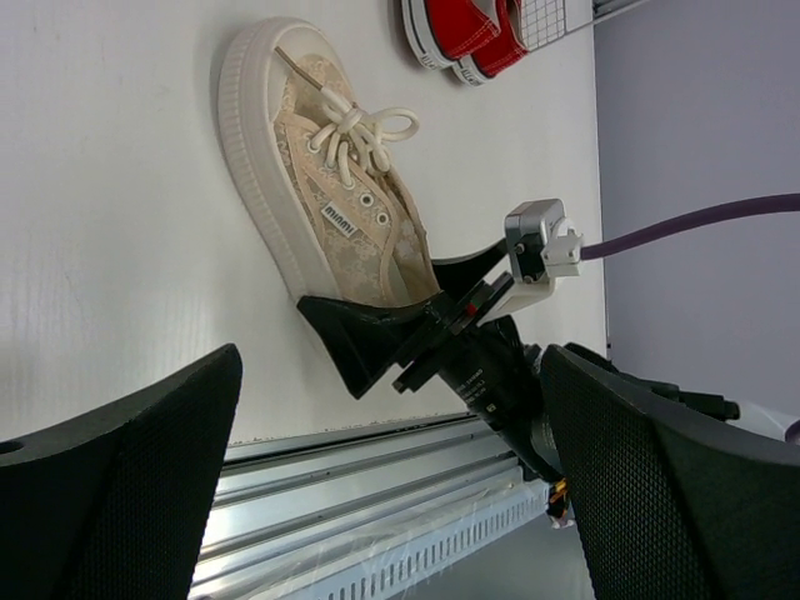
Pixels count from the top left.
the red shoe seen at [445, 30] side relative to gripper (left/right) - Right.
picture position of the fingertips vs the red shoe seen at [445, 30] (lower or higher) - Lower.
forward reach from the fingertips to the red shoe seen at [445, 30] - 0.377 m.
